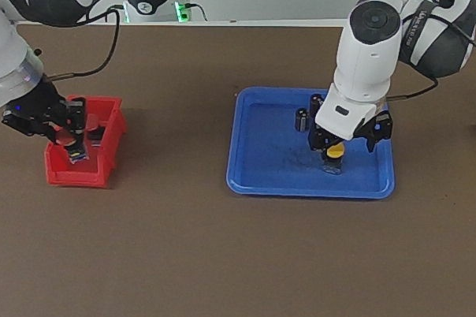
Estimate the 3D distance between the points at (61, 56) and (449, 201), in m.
0.956
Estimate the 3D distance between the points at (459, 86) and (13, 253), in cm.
98.9
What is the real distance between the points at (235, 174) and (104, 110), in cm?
31.2
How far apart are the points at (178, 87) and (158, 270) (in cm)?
42.5
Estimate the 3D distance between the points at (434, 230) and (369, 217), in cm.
12.7
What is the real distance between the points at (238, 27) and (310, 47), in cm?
19.7
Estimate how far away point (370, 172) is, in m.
1.000
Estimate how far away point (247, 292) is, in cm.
85.7
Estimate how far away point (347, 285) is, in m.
0.867
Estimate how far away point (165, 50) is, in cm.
119.0
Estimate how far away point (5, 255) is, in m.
0.885
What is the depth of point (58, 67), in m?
1.148
